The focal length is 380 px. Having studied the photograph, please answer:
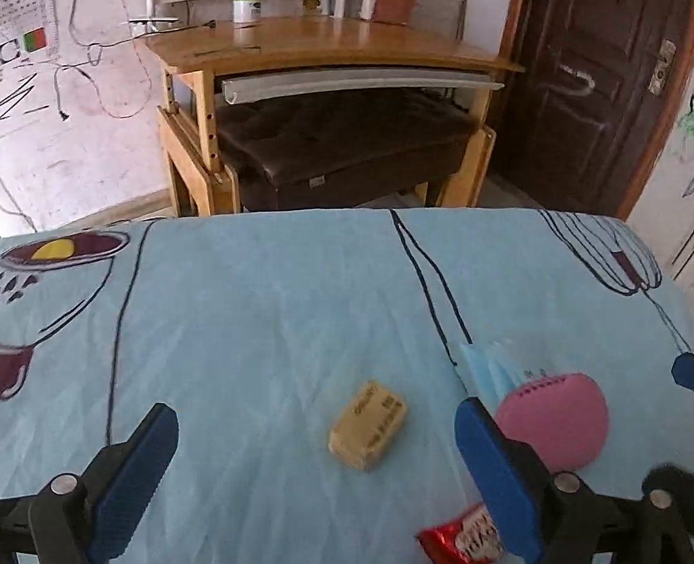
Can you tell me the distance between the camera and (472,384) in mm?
163

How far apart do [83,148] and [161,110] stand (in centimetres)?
31.8

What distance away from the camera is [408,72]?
0.882m

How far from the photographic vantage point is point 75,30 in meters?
0.749

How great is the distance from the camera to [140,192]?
1.291m

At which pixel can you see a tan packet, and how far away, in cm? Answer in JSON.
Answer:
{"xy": [367, 432], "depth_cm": 13.0}

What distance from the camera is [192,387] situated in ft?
0.467

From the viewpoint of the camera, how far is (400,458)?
13.5 centimetres

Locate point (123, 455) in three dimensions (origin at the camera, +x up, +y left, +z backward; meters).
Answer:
(-0.042, 0.054, -0.072)

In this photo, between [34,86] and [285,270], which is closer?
[285,270]

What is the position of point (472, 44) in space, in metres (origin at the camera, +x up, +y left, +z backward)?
(1.239, -0.677, -1.604)

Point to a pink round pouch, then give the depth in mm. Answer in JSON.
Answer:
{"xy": [554, 428], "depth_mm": 130}

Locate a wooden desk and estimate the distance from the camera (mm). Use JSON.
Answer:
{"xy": [331, 48], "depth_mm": 743}

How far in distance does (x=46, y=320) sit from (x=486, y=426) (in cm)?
20.1

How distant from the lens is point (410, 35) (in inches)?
43.03

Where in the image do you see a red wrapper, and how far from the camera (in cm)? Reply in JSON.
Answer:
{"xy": [462, 547], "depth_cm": 10.0}

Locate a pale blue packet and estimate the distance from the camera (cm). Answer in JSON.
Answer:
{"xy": [487, 363], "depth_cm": 16.2}

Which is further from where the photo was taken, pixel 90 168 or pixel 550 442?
pixel 90 168

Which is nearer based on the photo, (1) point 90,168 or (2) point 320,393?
(2) point 320,393

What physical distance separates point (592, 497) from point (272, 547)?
0.102 metres

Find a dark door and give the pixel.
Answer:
[606, 41]

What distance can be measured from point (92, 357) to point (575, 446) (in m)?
0.219

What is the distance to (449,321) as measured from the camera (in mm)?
186
